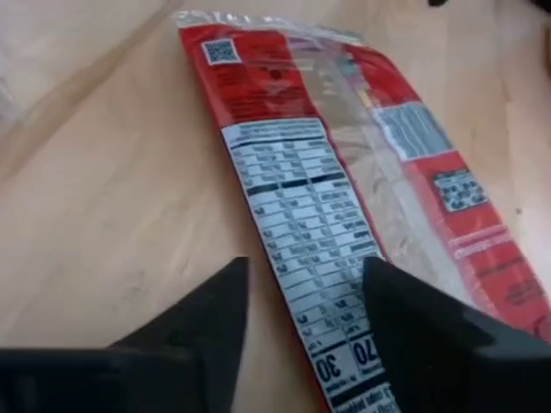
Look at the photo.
1. Depth reading at the point at (61, 163)? Measure in centimeters.
9.6 cm
2. Estimate the real-world distance between the point at (61, 163) and the point at (121, 152). Measure in centimeters.
1.6 cm
3. the point at (249, 217) vs the point at (33, 294), which is further away
the point at (249, 217)
4. distance camera the point at (114, 239)
Measure in centimeters.
9.3 cm
5. I'm wondering how far the point at (33, 294) is from the point at (114, 239). Measure in centimeters.
2.1 cm
6. For the log: distance between the point at (249, 217) and the point at (215, 203)? Measure in centimeters.
1.1 cm
